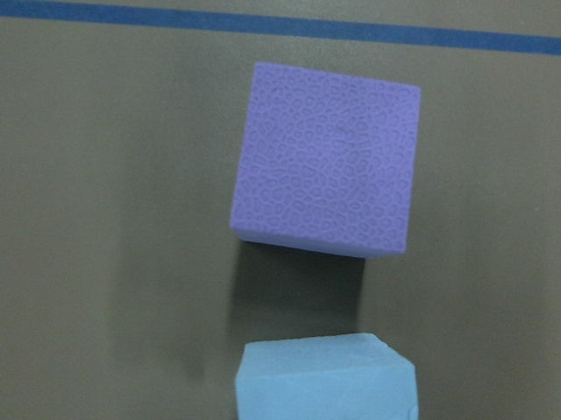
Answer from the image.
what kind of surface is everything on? it's a plain, dull grey-brown surface.
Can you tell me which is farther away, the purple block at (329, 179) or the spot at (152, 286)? the spot at (152, 286)
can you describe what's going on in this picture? a purple block with a pebbly textured top sits on a plain greyish surface. a light blue block is below it, partly cut off by the bottom edge of the picture. a blue stripe runs across the top.
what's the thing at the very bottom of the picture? a light blue block
